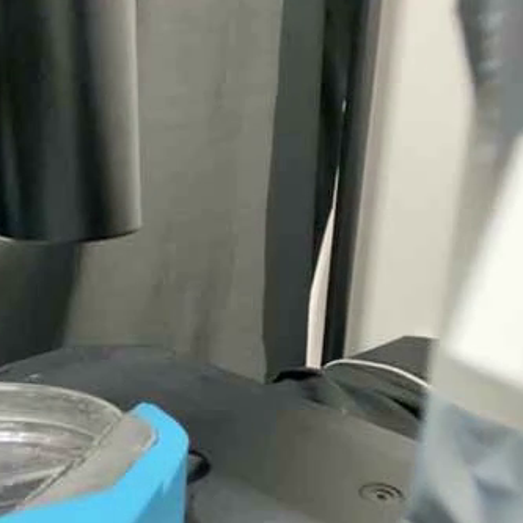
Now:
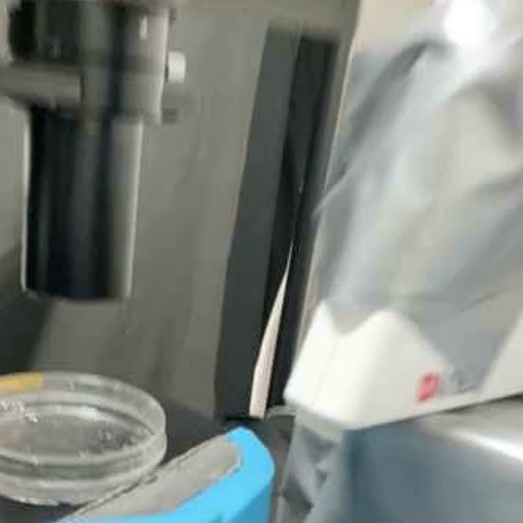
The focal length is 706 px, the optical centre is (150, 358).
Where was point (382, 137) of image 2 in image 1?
out of view
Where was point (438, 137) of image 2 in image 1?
out of view
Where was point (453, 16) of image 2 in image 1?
out of view
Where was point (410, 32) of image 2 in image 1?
out of view
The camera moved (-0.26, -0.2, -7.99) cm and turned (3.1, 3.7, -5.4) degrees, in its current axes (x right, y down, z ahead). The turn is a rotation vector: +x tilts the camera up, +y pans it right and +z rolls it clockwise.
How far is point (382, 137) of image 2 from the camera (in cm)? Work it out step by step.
In image 1: out of view, so can't triangulate
Depth by eye ≈ 13.7 cm
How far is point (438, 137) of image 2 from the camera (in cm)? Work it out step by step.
In image 1: out of view, so can't triangulate
Depth by eye ≈ 12.5 cm
